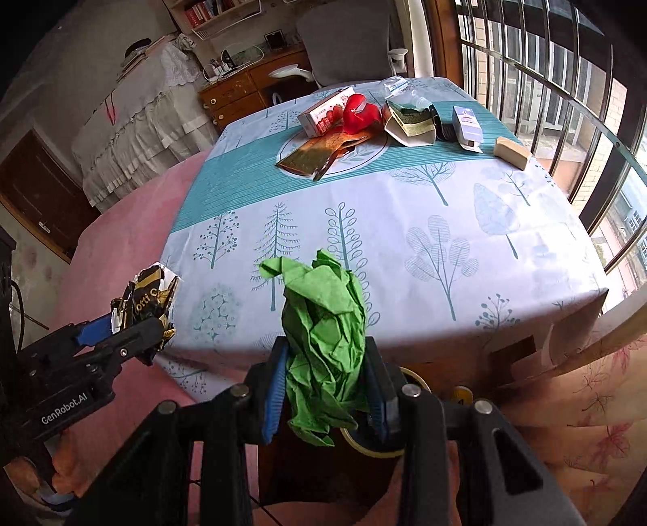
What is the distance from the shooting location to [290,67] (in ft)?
2.833

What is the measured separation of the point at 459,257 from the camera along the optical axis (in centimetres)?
22.2

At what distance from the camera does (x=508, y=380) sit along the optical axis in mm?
626

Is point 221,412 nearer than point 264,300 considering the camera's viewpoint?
Yes

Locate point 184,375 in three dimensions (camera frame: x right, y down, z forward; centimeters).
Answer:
(-24.3, 16.9, 35.6)

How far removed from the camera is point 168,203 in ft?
2.445

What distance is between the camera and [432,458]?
4.5 cm

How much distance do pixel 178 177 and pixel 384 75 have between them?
1055mm

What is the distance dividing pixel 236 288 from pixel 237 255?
0.050 meters

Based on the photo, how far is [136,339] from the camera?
115 mm

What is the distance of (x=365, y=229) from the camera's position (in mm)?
270

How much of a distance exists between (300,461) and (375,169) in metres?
0.912

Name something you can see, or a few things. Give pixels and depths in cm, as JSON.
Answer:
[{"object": "crumpled green paper ball", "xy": [323, 344], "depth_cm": 9.6}]

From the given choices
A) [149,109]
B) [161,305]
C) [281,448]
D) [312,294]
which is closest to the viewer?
[312,294]

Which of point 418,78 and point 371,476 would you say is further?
point 371,476

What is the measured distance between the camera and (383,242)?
0.839ft

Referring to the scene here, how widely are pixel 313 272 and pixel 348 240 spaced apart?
17.7 centimetres

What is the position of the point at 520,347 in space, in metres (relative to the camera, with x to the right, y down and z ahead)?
(0.717, 0.253, 0.664)
